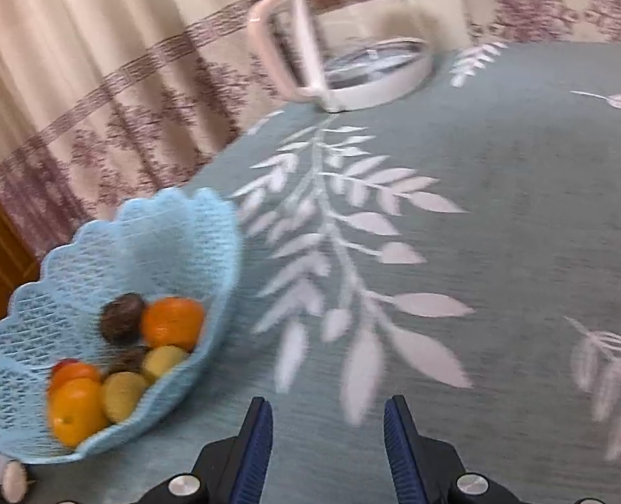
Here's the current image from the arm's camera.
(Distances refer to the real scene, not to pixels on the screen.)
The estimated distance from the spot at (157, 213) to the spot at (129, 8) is 24.0 inches.
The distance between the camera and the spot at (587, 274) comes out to 6.6 inches.
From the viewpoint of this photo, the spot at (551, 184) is 8.8 inches away.
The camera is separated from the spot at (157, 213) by 11.9 inches.
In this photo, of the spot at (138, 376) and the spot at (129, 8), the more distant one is the spot at (129, 8).
